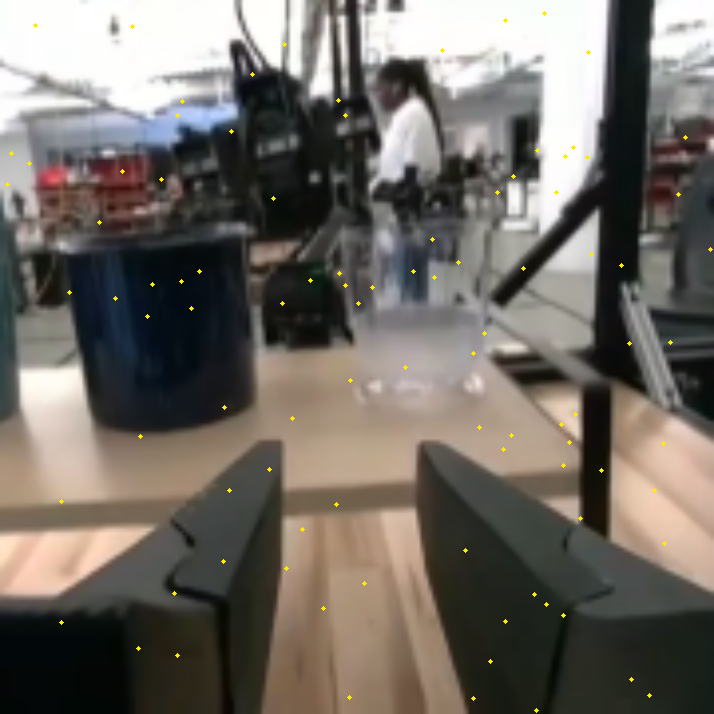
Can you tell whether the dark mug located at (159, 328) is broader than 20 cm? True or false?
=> False.
